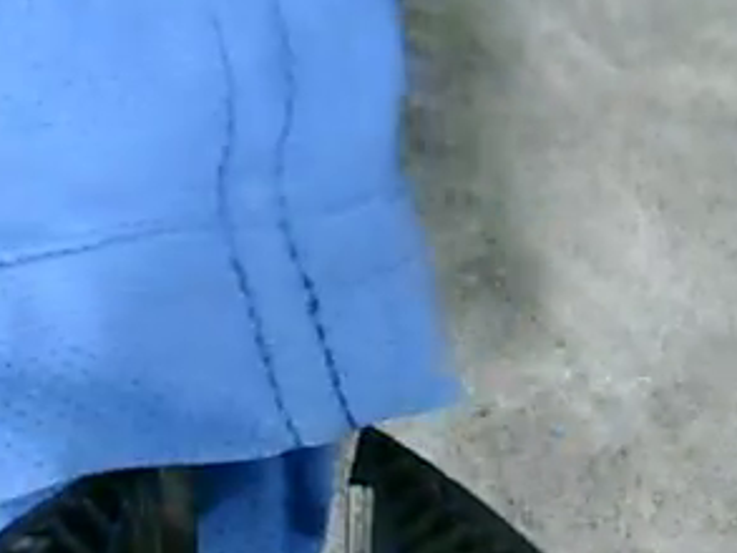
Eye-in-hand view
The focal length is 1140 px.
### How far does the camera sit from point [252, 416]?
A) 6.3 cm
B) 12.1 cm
B)

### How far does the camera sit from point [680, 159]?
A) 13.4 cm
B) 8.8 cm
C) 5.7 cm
A)

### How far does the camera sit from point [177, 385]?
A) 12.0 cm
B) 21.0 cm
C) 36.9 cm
A)

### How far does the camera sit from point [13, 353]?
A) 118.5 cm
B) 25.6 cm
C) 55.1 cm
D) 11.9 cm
D)

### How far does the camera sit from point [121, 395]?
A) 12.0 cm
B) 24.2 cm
A)

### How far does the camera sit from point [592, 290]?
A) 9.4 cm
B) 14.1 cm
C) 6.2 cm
B)

